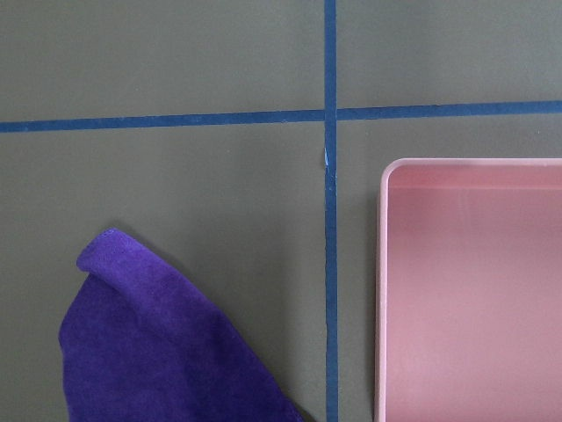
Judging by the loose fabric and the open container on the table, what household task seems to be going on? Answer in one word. Tidying
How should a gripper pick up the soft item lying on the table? Pinch a raised fold, then lift
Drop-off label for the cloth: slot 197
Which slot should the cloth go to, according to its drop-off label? Slot 197
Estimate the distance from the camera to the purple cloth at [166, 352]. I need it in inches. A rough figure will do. Its depth is about 14 in.
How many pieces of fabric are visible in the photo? Just one
